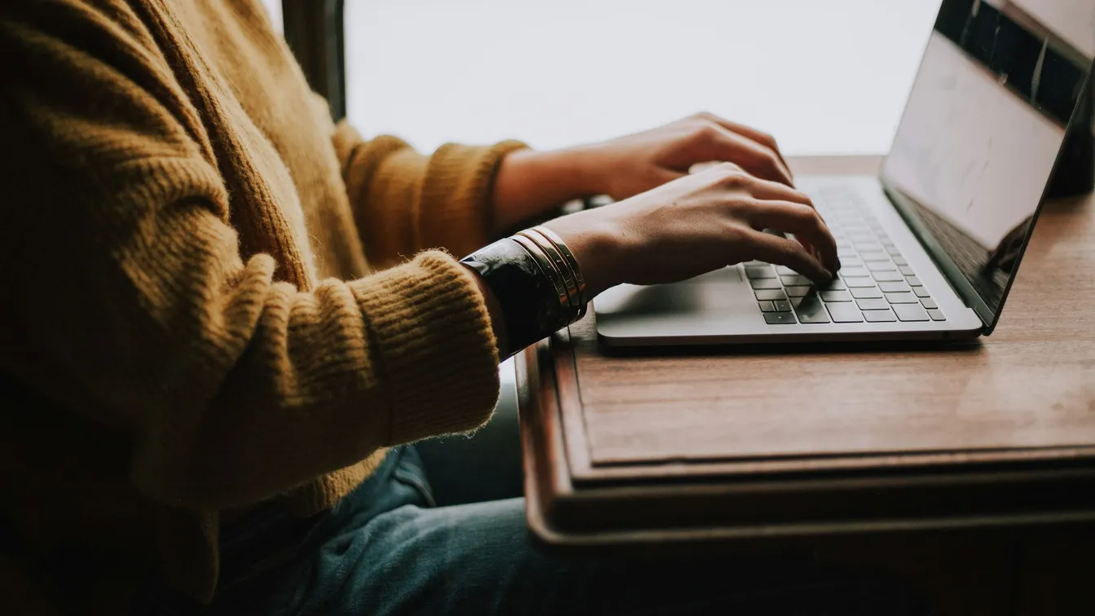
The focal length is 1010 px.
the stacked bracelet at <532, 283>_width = 5.6 centimetres.
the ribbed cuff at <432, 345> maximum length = 8.8 centimetres.
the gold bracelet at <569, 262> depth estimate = 55.2 centimetres.
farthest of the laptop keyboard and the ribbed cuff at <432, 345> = The laptop keyboard.
